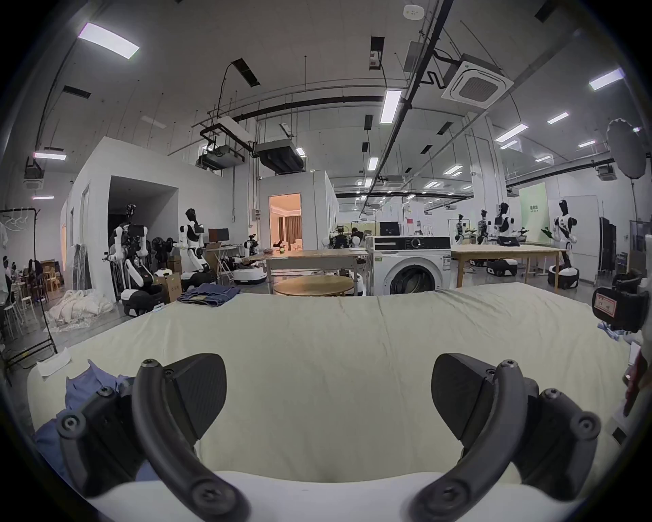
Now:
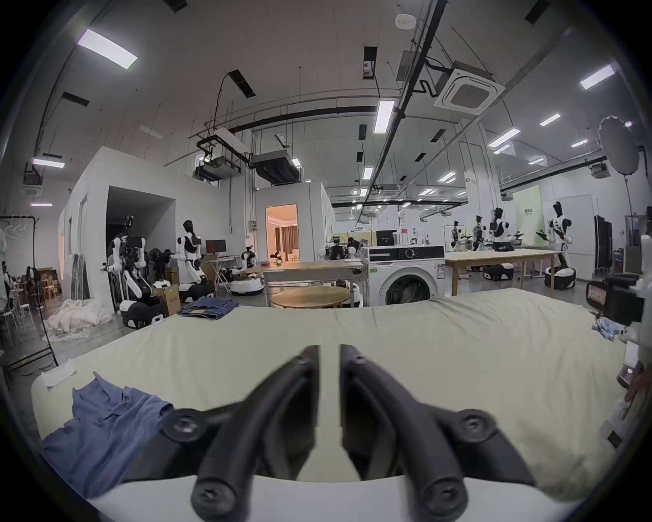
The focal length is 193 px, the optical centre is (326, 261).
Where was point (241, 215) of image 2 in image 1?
[244, 204]
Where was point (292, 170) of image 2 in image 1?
[296, 160]
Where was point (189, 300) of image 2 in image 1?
[190, 288]
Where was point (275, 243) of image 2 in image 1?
[279, 232]
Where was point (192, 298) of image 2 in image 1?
[194, 286]
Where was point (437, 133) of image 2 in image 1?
[444, 125]
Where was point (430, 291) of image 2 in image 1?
[435, 282]
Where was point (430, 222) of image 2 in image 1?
[434, 215]
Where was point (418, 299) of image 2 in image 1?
[423, 289]
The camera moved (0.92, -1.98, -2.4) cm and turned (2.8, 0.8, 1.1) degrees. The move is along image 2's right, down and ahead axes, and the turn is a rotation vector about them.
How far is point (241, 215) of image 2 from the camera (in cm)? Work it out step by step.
In image 1: (244, 204)
Lens distortion: too large to triangulate
Depth by eye ~ 565.7 cm
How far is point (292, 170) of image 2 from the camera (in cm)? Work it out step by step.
In image 1: (296, 160)
Lens distortion: too large to triangulate
Depth by eye ~ 554.6 cm
